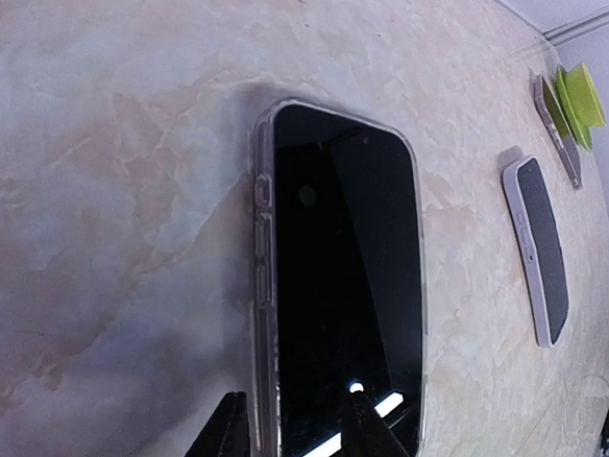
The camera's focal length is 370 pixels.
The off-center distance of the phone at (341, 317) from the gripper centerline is 16mm right.
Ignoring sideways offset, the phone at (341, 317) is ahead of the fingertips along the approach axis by 33mm.
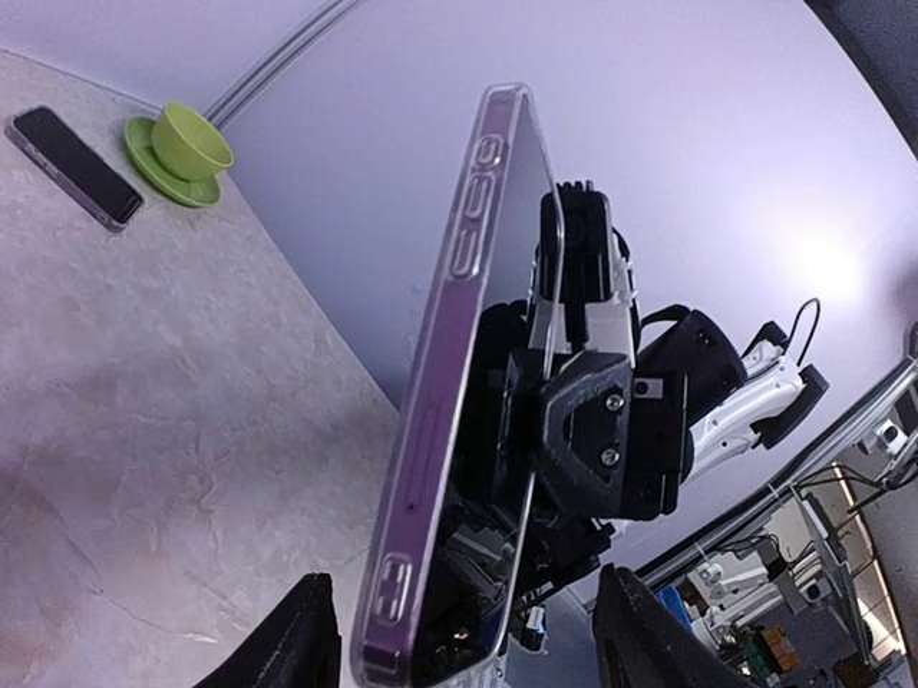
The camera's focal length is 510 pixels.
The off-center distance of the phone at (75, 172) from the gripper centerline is 326mm left.
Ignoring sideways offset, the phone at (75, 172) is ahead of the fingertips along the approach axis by 295mm.
